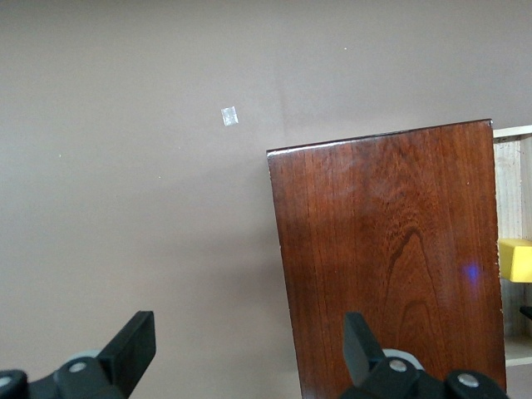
Input: How far do I shift left or right to line up with the yellow block at column 514, row 249? Tell me briefly.
Output: Approximately 33.4 cm to the right.
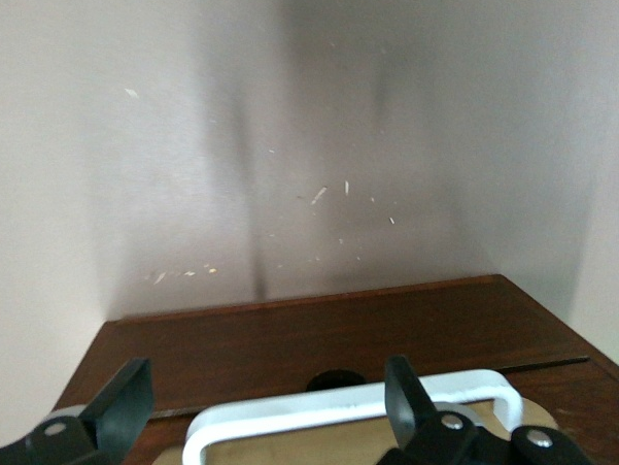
Input: How far do I shift left or right to line up with the white handle at column 276, row 413? Tell me briefly.
Output: Approximately 0.3 cm to the right.
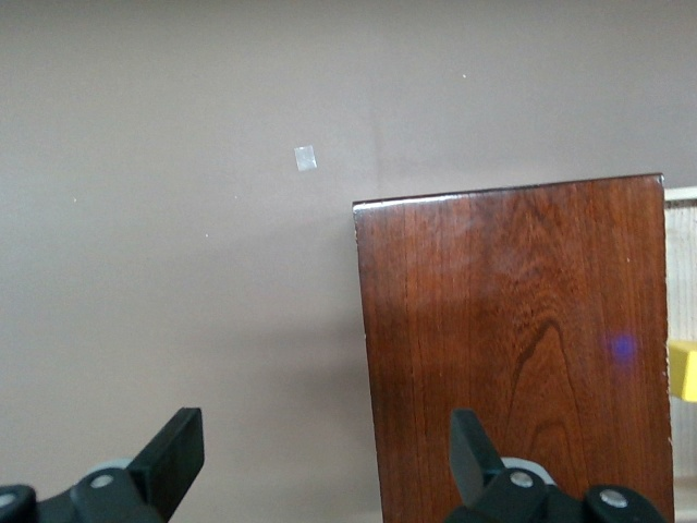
Input: How far do I shift left or right to line up with the yellow block at column 681, row 351? Tell me briefly.
Output: Approximately 33.2 cm to the right.
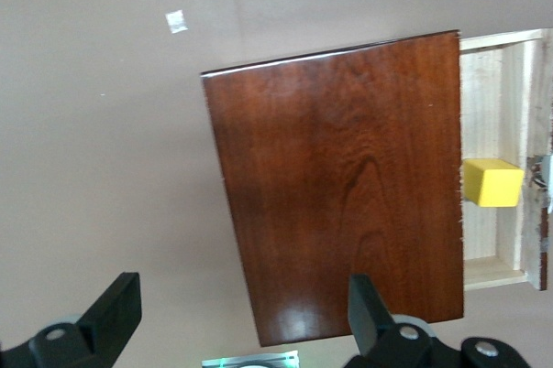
Input: How far do I shift left or right to line up with the yellow block at column 492, row 181? Tell me briefly.
Output: Approximately 28.4 cm to the right.
